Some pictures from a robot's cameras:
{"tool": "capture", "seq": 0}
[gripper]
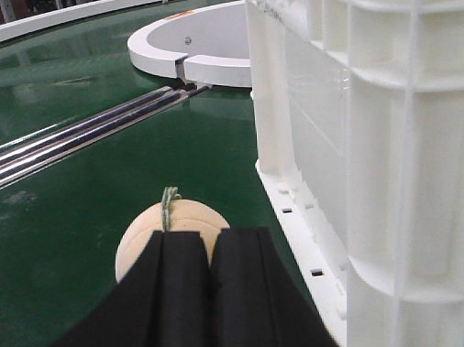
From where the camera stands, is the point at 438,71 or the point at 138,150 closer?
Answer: the point at 438,71
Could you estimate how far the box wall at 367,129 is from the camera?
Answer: 17.7 cm
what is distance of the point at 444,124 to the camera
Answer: 16.3 cm
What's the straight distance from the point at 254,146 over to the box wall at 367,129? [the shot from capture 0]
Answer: 34.2 cm
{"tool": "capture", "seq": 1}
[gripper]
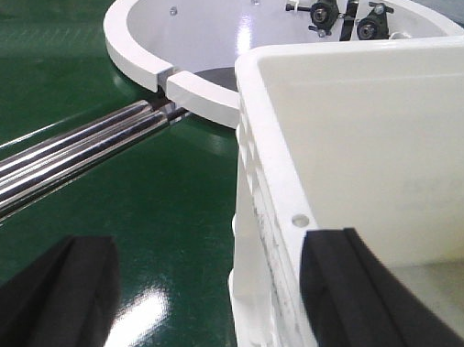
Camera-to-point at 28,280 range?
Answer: 9.0 cm
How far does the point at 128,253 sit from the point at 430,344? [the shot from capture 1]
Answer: 39.8 cm
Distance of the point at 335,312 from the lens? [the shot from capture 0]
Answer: 30.1 cm
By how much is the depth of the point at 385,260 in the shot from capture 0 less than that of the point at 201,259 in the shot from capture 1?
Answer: 24.2 cm
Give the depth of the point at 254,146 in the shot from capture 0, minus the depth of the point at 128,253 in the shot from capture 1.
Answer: 7.2 cm
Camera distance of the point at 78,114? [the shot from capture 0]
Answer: 68.1 cm
